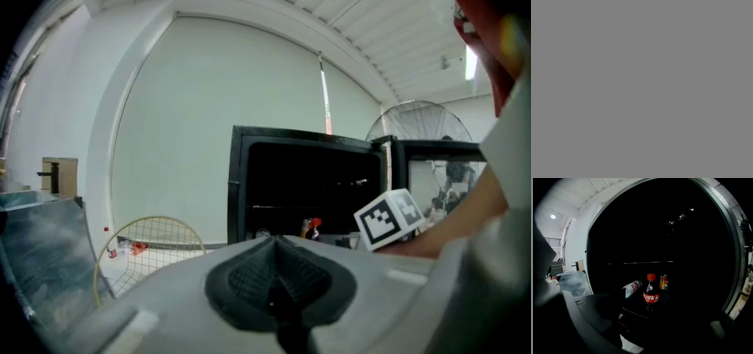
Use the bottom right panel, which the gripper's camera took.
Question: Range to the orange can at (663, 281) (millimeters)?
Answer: 276 mm

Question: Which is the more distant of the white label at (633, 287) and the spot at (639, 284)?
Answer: The spot at (639, 284)

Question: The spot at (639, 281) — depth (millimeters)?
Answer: 373 mm

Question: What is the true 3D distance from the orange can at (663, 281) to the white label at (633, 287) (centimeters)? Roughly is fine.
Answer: 19 cm

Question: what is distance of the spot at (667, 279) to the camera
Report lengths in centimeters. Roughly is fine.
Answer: 27 cm

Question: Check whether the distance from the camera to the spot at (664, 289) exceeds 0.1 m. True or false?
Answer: True

